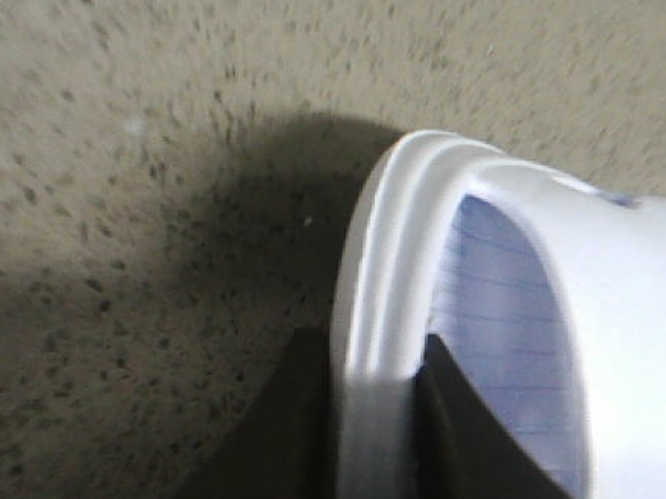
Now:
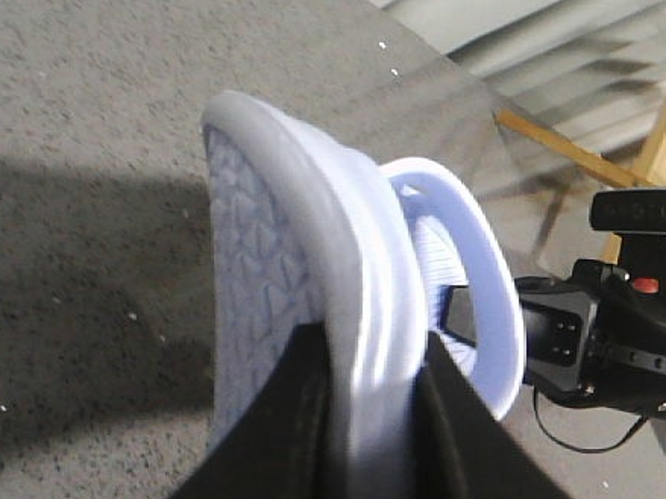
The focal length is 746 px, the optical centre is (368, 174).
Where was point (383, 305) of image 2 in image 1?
moved
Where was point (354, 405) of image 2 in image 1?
moved
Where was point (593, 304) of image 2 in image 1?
out of view
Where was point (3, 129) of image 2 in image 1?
[607, 69]
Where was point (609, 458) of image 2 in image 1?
out of view
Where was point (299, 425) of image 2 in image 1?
on the gripper
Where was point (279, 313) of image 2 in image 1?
moved
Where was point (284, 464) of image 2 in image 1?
on the gripper
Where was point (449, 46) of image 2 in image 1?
out of view
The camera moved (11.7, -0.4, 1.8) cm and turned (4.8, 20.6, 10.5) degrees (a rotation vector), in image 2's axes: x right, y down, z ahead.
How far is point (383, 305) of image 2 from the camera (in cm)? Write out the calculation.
In image 1: it moved, so can't triangulate
Depth by eye ≈ 10.4 cm
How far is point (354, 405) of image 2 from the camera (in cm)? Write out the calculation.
In image 1: it moved, so can't triangulate
Depth by eye ≈ 9.4 cm
